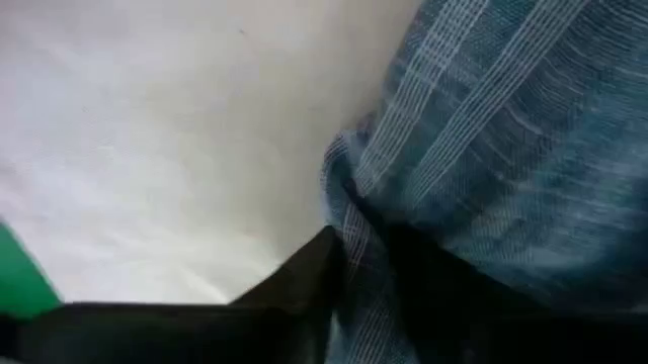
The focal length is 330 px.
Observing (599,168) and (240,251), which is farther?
(240,251)

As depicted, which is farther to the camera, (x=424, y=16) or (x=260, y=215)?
(x=260, y=215)

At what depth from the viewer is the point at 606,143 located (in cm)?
8.9

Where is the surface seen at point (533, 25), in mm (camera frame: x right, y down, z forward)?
(52, -40, 81)

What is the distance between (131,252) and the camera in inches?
5.40

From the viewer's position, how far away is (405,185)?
96 mm

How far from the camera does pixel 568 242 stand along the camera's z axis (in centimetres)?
10.0

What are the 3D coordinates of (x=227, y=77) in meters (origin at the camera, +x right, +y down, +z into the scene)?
(-0.031, -0.034, 0.102)

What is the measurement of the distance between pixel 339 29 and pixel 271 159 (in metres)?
0.047

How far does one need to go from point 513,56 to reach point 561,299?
7.9 cm

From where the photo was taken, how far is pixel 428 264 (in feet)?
0.250

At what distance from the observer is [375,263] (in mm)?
92

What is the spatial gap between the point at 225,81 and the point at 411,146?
2.38 inches

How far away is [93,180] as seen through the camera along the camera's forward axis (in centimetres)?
12.3

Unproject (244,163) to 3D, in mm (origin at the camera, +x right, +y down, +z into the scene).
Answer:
(-29, -8, 115)

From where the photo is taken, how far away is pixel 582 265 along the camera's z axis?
102mm

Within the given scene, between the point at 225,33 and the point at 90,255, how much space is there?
11.3 centimetres

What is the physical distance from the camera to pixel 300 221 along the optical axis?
124mm

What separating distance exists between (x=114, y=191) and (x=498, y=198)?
0.135 meters

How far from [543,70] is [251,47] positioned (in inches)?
3.18
